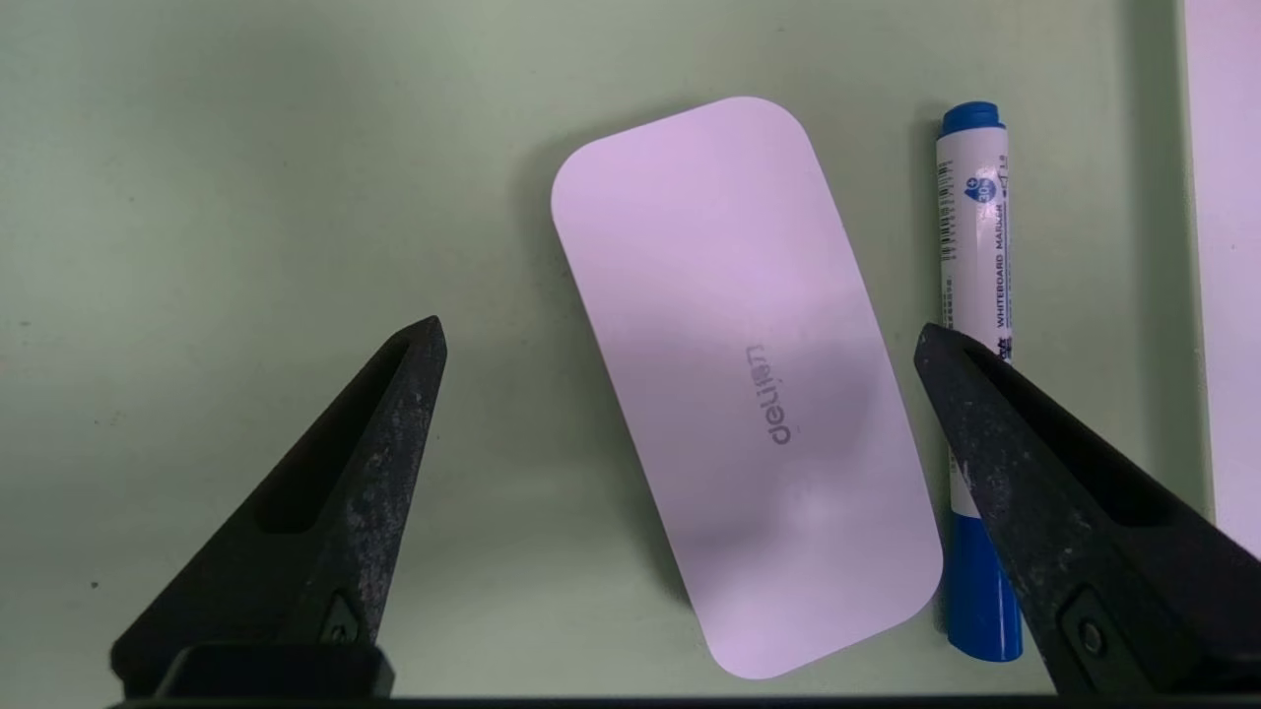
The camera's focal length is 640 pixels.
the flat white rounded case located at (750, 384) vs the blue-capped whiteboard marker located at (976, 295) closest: flat white rounded case
